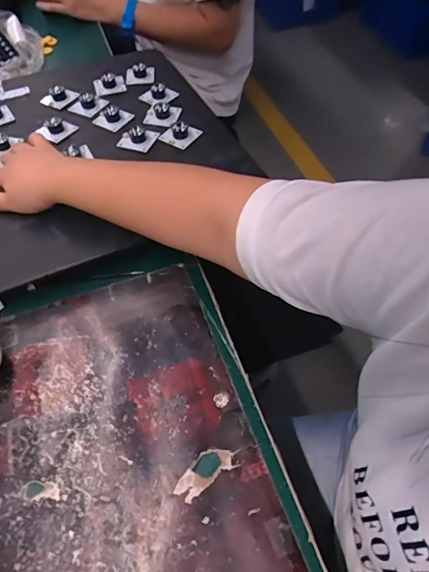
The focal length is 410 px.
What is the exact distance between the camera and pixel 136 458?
0.344 metres

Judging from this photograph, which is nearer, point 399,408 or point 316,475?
point 399,408

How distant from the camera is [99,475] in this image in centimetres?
33.6

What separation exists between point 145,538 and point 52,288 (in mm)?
267

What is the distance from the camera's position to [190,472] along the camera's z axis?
1.099ft

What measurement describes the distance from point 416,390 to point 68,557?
279 mm

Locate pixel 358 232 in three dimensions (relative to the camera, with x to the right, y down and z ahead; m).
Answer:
(0.088, -0.033, 0.247)

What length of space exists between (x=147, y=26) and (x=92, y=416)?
86.9cm

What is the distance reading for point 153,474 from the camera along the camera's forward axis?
33.7cm

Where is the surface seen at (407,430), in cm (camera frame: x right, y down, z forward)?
(12.1, 9.1, 25.6)

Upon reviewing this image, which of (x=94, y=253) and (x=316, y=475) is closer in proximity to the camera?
(x=94, y=253)

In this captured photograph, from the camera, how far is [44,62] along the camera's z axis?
2.425 ft

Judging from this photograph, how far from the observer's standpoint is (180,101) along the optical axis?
594mm

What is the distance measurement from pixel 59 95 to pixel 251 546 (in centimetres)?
61.3

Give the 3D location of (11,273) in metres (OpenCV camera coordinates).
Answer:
(-0.210, -0.013, 0.419)

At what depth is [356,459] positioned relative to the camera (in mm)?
322

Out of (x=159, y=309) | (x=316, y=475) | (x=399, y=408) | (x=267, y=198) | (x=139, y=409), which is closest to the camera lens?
(x=399, y=408)

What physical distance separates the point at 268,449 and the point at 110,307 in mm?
213

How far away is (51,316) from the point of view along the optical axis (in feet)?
1.410

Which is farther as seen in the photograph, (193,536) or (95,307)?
(95,307)

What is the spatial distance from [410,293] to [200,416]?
0.218 metres

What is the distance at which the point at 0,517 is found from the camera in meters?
0.323

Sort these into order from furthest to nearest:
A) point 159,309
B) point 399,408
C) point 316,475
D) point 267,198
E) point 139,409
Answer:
point 316,475 > point 159,309 > point 139,409 > point 267,198 > point 399,408
